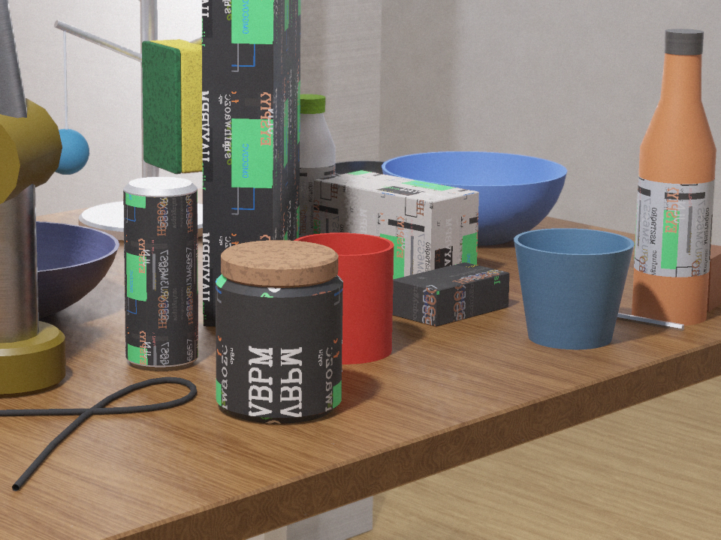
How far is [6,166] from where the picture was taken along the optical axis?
4.273ft

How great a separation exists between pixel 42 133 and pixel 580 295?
0.418 meters

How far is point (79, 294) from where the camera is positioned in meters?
1.525

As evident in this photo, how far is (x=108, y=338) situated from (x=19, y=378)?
159 millimetres

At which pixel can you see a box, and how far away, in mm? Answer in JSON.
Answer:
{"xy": [450, 294], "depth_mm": 1542}

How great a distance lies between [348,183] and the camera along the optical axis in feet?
5.554

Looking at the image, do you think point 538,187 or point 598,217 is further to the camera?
point 598,217

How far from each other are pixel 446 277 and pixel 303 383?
1.023 ft

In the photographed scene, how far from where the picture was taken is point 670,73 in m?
1.523

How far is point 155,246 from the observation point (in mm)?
1384

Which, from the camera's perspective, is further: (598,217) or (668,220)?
(598,217)

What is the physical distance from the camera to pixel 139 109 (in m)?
2.797

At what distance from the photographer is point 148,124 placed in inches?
69.15

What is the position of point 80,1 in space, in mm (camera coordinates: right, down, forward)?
(-409, -393, 2852)

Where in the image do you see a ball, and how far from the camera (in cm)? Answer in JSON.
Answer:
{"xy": [72, 152], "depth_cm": 178.9}

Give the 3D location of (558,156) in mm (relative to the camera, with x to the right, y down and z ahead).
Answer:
(447, -257, 4405)

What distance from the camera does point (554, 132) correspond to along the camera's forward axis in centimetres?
439.2

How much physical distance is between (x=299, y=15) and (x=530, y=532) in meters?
1.771

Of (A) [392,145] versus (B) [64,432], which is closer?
(B) [64,432]
